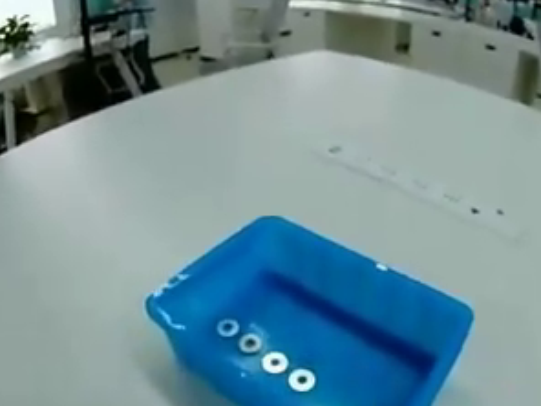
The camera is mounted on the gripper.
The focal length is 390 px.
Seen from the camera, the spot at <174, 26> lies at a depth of 4.22 m.
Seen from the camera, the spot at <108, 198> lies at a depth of 0.43 m.
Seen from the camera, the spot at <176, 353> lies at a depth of 0.23 m.
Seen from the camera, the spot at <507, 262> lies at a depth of 0.31 m.
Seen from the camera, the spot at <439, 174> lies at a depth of 0.45 m.
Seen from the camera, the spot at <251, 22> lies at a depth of 3.48 m.
